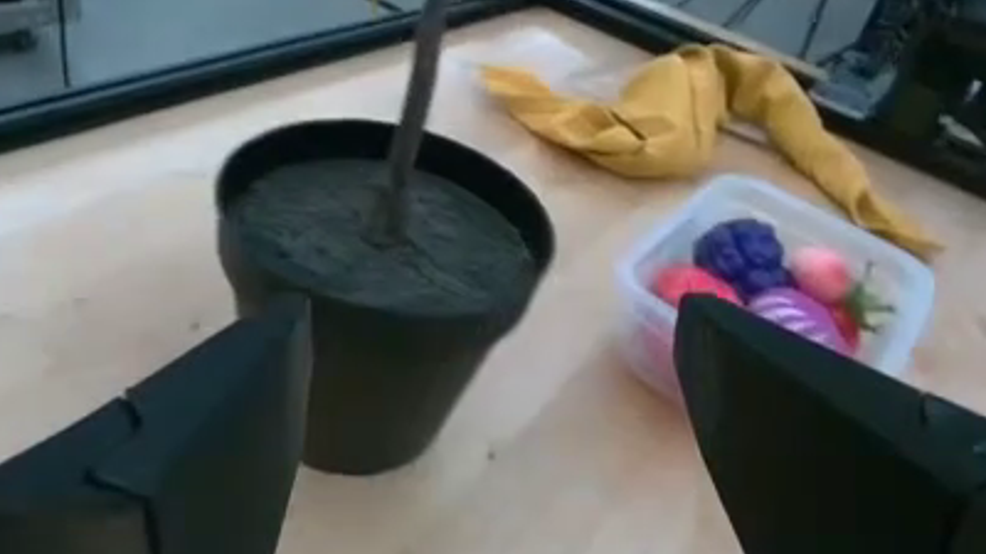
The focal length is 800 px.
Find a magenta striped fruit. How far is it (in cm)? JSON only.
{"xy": [807, 309], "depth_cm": 37.1}
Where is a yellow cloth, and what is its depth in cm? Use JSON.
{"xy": [649, 136], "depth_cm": 55.7}
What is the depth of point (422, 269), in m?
0.282
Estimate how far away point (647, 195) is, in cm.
53.1
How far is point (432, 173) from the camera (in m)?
0.337
